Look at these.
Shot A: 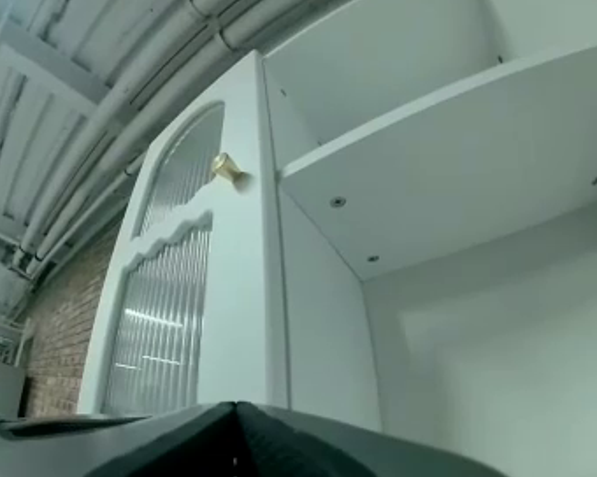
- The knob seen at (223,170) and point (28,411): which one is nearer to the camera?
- the knob seen at (223,170)
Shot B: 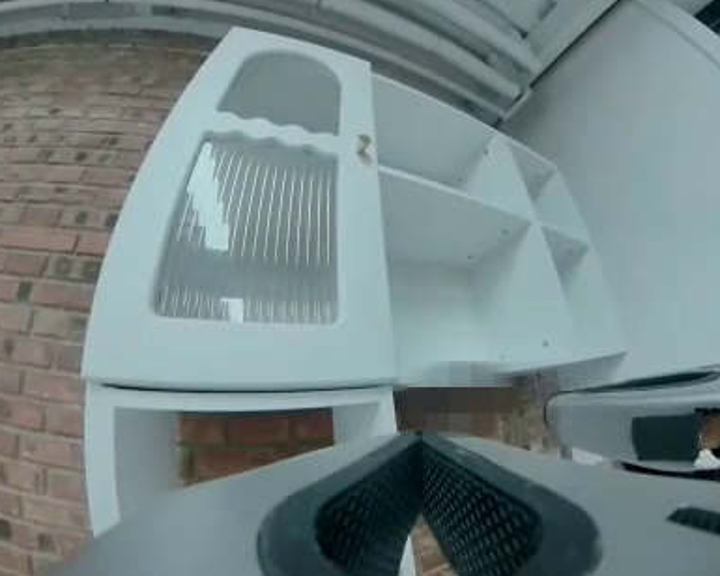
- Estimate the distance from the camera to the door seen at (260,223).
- 312mm
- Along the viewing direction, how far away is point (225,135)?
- 334mm
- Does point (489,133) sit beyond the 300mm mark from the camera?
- yes
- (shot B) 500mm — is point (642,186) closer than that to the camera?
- no
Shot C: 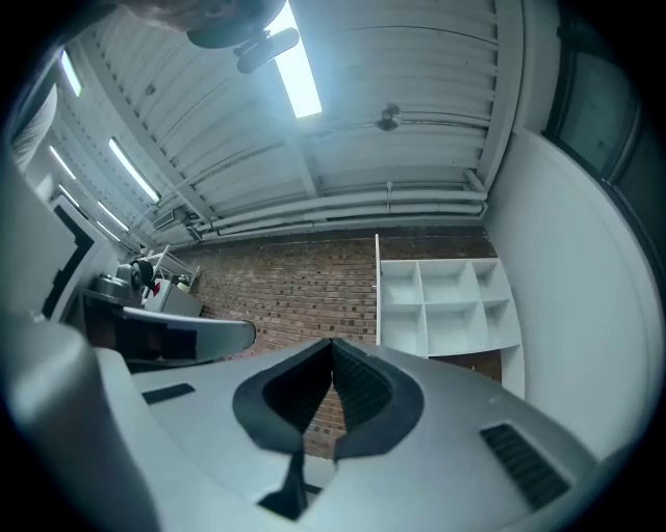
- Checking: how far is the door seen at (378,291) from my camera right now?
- 719mm
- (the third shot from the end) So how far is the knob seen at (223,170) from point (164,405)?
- 205mm
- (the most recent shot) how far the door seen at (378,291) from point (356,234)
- 1085mm
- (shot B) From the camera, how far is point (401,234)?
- 584mm
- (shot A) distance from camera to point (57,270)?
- 1897mm
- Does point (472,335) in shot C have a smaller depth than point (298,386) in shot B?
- no
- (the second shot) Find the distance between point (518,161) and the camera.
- 725mm
